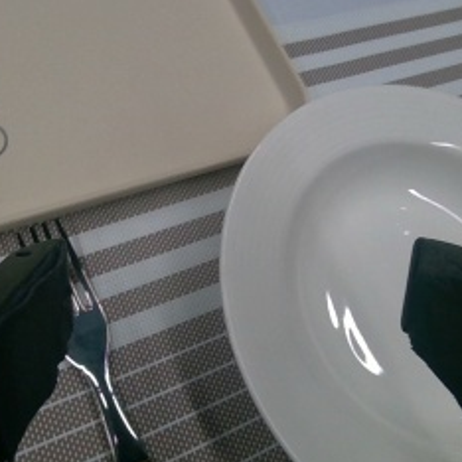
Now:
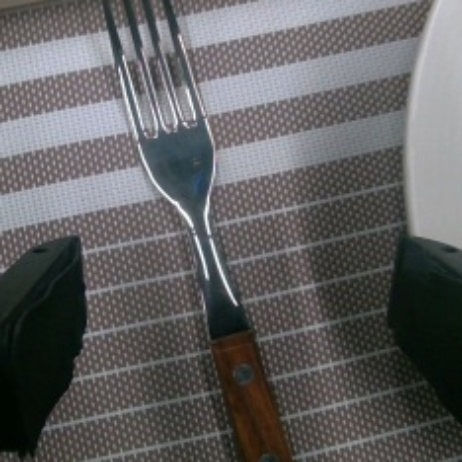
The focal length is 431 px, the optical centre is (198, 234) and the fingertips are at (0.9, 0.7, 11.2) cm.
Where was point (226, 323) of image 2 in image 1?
[131, 455]
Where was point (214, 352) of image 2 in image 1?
out of view
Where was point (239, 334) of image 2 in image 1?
out of view
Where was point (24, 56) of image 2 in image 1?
out of view
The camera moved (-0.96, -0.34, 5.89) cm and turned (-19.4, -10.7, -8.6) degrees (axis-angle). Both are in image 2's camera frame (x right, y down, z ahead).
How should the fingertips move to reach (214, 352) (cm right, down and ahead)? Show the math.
Match in image 1: out of view, so can't triangulate
Depth ~ 12.9 cm
Right of the camera = (x - centre x) * depth / focal length = (214 - 198) * 12.9 / 431 = 0.5 cm
Down from the camera = (y - centre y) * depth / focal length = (352 - 234) * 12.9 / 431 = 3.5 cm
Offset = (right, down, depth) - fingertips = (0.5, 3.5, 12.9) - (0.9, 0.7, 11.2) = (-0.4, 2.8, 1.7) cm
Between the fingers? no
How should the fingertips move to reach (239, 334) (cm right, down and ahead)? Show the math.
Match in image 1: out of view, so can't triangulate
Depth ~ 12.9 cm
Right of the camera = (x - centre x) * depth / focal length = (239 - 198) * 12.9 / 431 = 1.2 cm
Down from the camera = (y - centre y) * depth / focal length = (334 - 234) * 12.9 / 431 = 3.0 cm
Offset = (right, down, depth) - fingertips = (1.2, 3.0, 12.9) - (0.9, 0.7, 11.2) = (0.3, 2.3, 1.7) cm
Between the fingers? no
